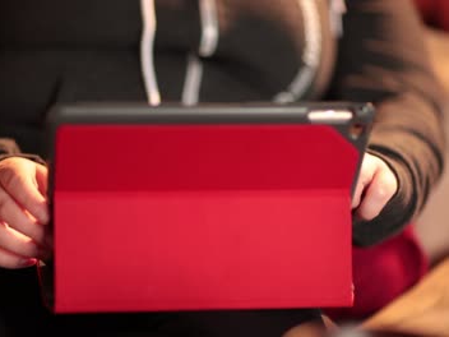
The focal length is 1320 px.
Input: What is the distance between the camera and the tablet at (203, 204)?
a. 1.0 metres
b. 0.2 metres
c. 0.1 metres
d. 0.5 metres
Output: a. 1.0 metres
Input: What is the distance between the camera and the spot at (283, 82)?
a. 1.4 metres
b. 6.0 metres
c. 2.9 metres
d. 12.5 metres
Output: a. 1.4 metres
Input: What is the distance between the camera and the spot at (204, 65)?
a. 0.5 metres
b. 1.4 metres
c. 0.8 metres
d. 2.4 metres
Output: b. 1.4 metres
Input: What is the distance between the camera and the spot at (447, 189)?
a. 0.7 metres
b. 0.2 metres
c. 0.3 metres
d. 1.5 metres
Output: d. 1.5 metres
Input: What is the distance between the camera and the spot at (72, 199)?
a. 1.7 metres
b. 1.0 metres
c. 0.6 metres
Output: b. 1.0 metres
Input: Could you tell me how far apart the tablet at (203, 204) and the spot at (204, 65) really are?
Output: 0.4 metres.
